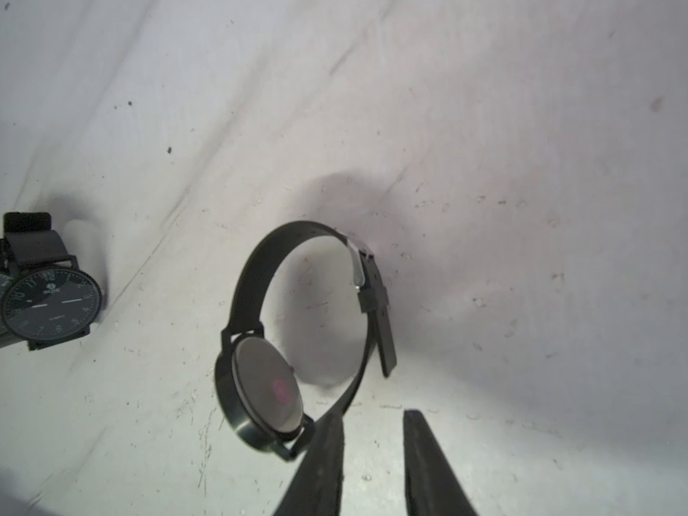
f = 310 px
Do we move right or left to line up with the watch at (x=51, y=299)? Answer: left
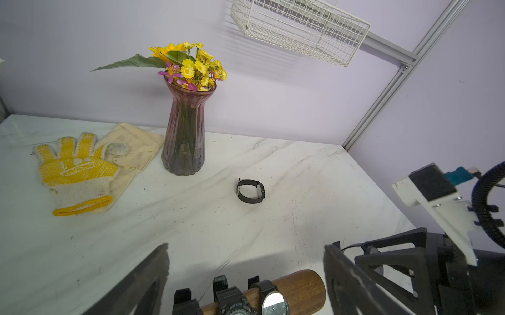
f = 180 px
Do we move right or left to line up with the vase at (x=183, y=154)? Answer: left
